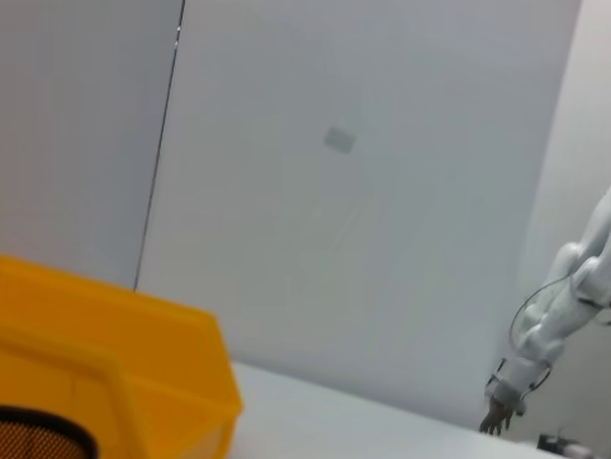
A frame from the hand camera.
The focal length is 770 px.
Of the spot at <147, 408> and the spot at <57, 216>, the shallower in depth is the spot at <147, 408>.
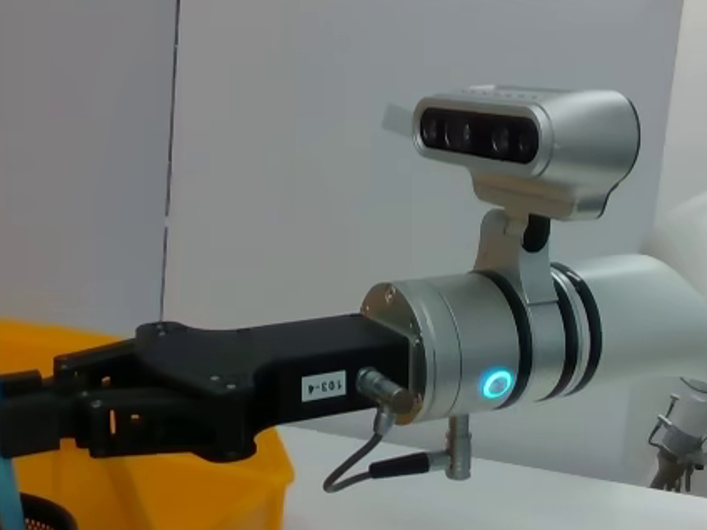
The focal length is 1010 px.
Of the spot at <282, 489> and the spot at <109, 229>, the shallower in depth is the spot at <282, 489>.
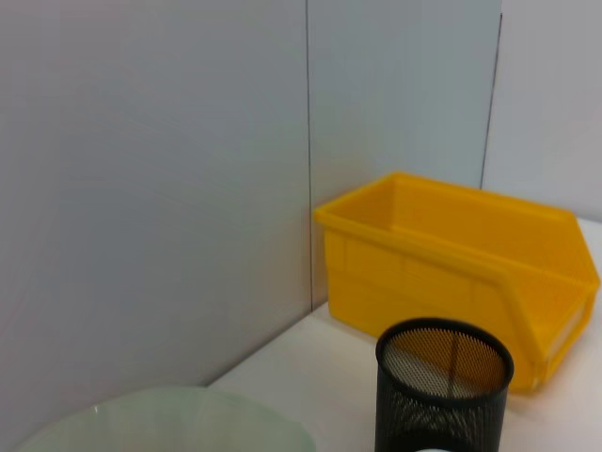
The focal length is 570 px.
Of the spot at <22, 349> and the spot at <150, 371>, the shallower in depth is the spot at <22, 349>.
